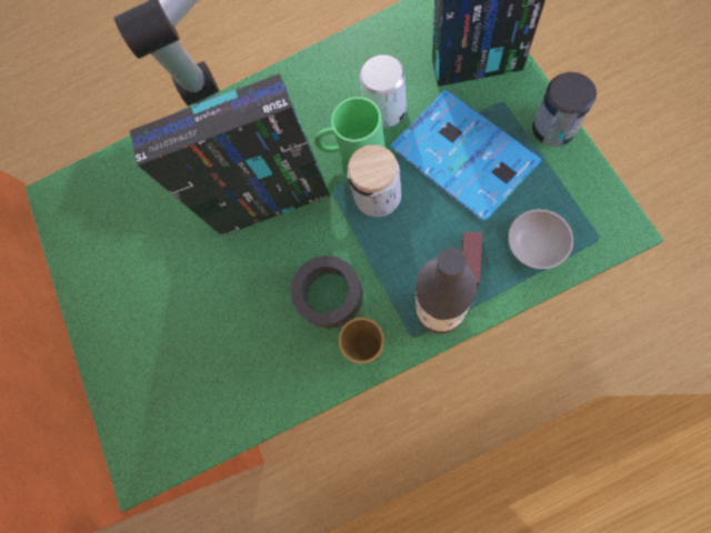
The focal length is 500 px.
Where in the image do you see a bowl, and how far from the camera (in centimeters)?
[540,239], 81.3 centimeters

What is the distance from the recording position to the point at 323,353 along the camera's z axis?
0.814 metres

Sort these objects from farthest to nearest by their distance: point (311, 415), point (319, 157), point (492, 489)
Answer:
point (492, 489), point (319, 157), point (311, 415)

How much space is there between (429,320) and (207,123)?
1.285ft

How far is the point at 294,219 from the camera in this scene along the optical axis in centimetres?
88.2

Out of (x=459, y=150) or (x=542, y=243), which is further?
(x=459, y=150)

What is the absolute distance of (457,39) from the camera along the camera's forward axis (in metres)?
0.800

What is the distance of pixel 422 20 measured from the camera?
957mm

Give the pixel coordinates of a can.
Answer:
(563, 108)

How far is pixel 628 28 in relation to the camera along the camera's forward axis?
5.703 feet

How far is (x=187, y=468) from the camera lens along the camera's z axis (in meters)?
0.793

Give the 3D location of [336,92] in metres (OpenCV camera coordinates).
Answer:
(-0.037, -0.328, 0.939)

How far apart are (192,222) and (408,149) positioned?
1.345 feet

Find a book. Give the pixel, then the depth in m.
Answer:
[466,154], 0.861 m

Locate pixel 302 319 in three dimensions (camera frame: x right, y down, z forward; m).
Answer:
(-0.088, 0.088, 0.833)

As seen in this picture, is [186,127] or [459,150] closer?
[186,127]

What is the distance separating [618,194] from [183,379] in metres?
0.784

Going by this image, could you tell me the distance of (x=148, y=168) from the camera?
633 millimetres

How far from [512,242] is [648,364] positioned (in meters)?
0.937

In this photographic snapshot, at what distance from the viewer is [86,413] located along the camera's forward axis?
0.822 m
